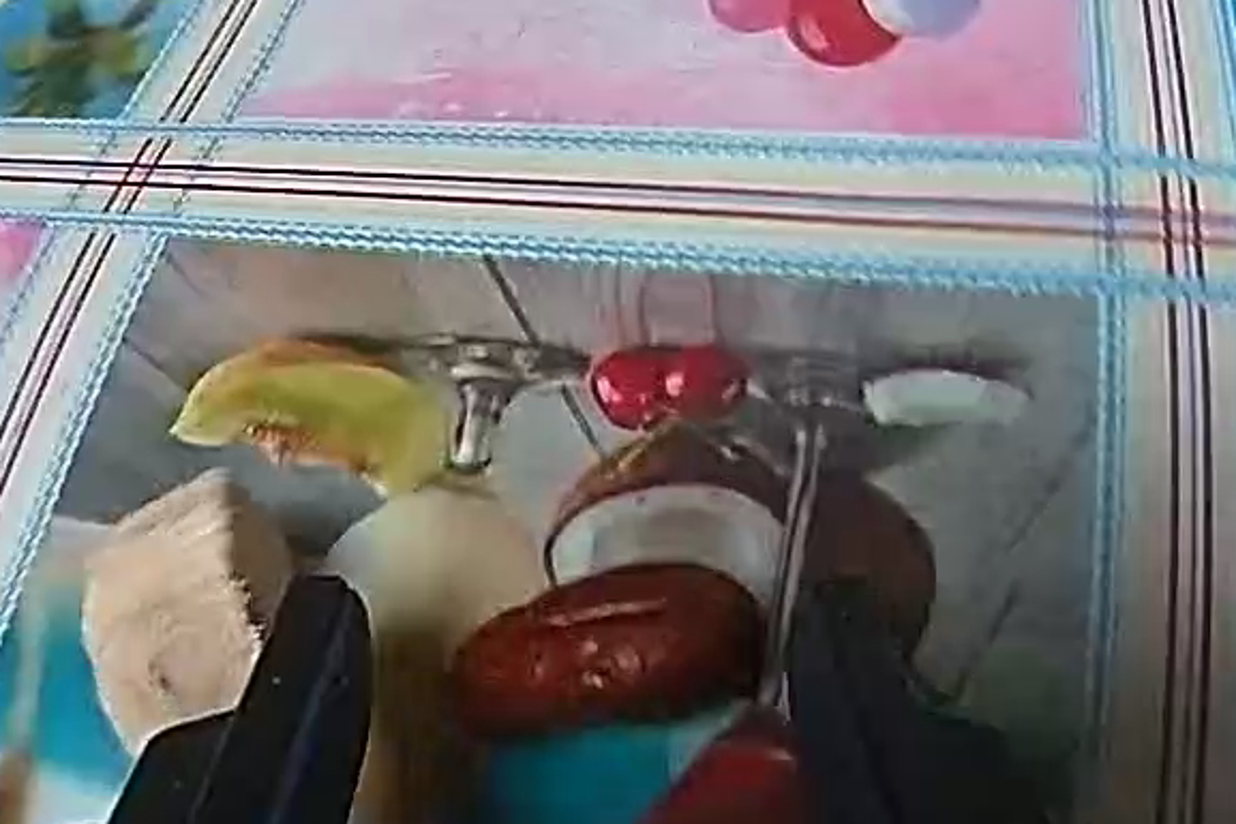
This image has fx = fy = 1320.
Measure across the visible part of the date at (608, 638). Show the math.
True span ≈ 1.6 cm
Opposite edges: (600, 571), (620, 723)
Span in pixels = √((620 - 600)² + (723 - 571)²) = 153 px
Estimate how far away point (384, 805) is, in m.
0.127
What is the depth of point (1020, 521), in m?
0.133
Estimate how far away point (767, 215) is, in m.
0.164
